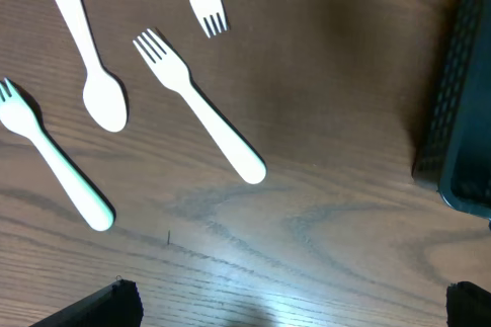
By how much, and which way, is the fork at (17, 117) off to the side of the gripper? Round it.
It's 0.24 meters left.
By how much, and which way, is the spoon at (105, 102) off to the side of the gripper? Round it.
It's 0.16 meters left.
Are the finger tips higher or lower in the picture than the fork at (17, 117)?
In the picture, the finger tips appear lower than the fork at (17, 117).
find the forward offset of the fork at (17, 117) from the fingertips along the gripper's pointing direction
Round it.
0.21 meters in the pointing direction.
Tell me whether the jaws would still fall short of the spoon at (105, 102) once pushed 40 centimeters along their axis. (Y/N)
N.
